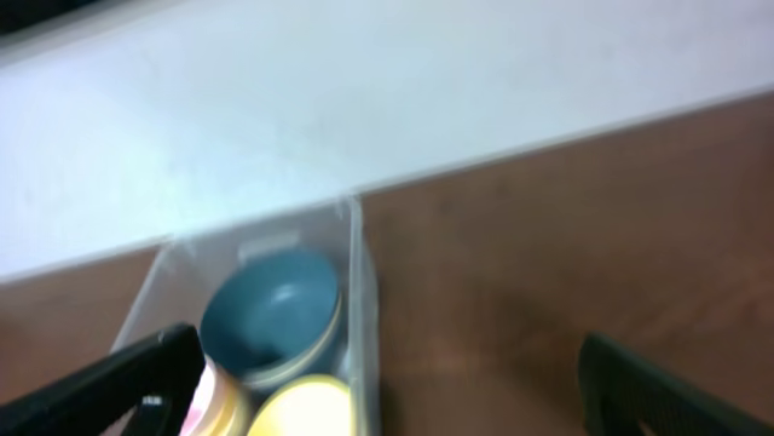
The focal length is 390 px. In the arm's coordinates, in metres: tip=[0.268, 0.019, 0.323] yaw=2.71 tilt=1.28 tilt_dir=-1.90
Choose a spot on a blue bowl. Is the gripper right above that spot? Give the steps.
Blue bowl: at (270, 331)
Where the gripper would land: below the image
Offset right in the image ≈ -0.235 m
Offset up in the image ≈ 0.209 m
Image right, in the arm's axes = (cos(yaw), sin(yaw)) = (cos(2.71), sin(2.71)) = (-0.908, 0.418)
Image up, in the arm's axes = (-sin(yaw), cos(yaw)) = (-0.418, -0.908)
Move = offset right × image right + offset up × image up = -0.235 × (-0.908, 0.418) + 0.209 × (-0.418, -0.908) = (0.126, -0.288) m
New position = tip + move = (0.268, 0.019) + (0.126, -0.288) = (0.394, -0.269) m
Distance to move = √(0.126² + (-0.288)²) = 0.314 m
Lined up (within 0.02 m)? 0.314 ≥ 0.02, so no
